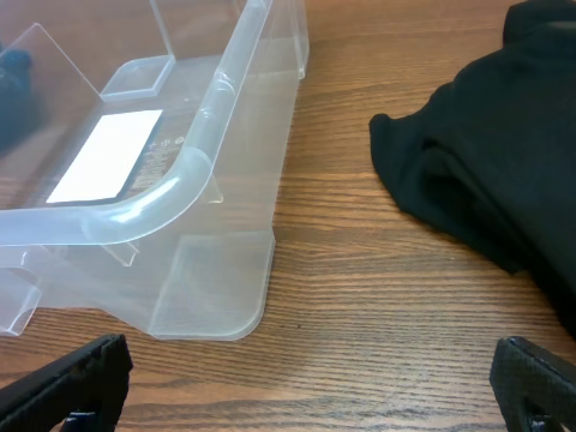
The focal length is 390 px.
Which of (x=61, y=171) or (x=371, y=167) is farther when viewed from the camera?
(x=61, y=171)

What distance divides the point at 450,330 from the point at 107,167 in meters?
0.318

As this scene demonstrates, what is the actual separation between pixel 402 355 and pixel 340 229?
9.4cm

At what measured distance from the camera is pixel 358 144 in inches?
12.60

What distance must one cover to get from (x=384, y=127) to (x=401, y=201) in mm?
79

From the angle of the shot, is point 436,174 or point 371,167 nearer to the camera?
point 436,174

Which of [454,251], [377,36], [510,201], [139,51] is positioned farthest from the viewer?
[139,51]

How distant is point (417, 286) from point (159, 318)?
0.151m

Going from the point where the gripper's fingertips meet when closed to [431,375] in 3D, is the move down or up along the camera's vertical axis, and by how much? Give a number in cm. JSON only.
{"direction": "down", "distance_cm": 4.8}

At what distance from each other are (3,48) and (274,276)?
32.0 centimetres

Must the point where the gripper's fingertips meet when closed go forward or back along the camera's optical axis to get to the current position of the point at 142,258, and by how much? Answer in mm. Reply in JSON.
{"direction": "forward", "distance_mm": 76}

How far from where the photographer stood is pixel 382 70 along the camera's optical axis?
38.1 cm

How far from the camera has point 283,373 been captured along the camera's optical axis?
0.706ft

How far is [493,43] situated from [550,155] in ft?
0.769

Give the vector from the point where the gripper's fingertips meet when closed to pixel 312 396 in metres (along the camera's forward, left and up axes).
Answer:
(0.109, -0.008, -0.060)

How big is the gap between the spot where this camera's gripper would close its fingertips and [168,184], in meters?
0.080

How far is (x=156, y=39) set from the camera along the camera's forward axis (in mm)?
482

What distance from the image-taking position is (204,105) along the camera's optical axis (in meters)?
0.149

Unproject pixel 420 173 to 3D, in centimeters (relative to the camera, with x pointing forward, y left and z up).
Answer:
(25.6, -8.9, 2.9)

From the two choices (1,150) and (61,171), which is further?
(61,171)

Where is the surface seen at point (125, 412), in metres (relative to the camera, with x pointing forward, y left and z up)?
(0.222, 0.091, -0.110)

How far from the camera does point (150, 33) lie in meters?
0.478

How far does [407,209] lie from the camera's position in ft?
0.840

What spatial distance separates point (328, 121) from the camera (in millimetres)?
347

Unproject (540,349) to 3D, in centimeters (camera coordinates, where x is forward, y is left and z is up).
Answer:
(7.8, -5.3, -2.8)

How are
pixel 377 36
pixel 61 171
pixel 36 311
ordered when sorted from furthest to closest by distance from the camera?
pixel 377 36 → pixel 61 171 → pixel 36 311

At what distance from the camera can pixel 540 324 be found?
19.8 cm
